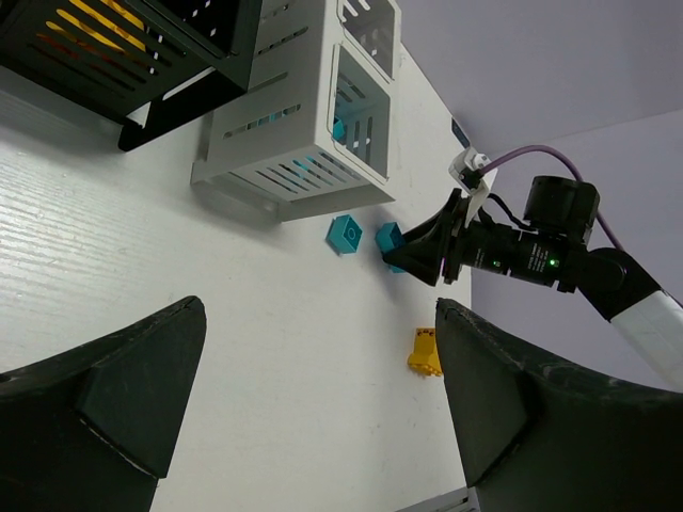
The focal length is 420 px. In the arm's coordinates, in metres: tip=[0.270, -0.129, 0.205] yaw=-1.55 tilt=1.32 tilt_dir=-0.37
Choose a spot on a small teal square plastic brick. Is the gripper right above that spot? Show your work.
Small teal square plastic brick: at (345, 234)
Going straight down, the gripper lands at: (70, 326)
Error right in the picture ~ 0.266 m
Error up in the picture ~ 0.120 m
Picture right, in the arm's axes = (cos(yaw), sin(yaw)) = (cos(-1.55), sin(-1.55)) = (0.021, -1.000)
Picture up, in the arm's axes = (-sin(yaw), cos(yaw)) = (1.000, 0.021)
Move = error right * picture right + error up * picture up = 0.266 * (0.021, -1.000) + 0.120 * (1.000, 0.021) = (0.126, -0.263) m
Goal = tip + move = (0.270, -0.129) + (0.126, -0.263) = (0.396, -0.392) m
Distance to move = sqrt(0.126**2 + (-0.263)**2) = 0.292 m
Lined up (within 0.02 m)? 0.292 >= 0.02, so no
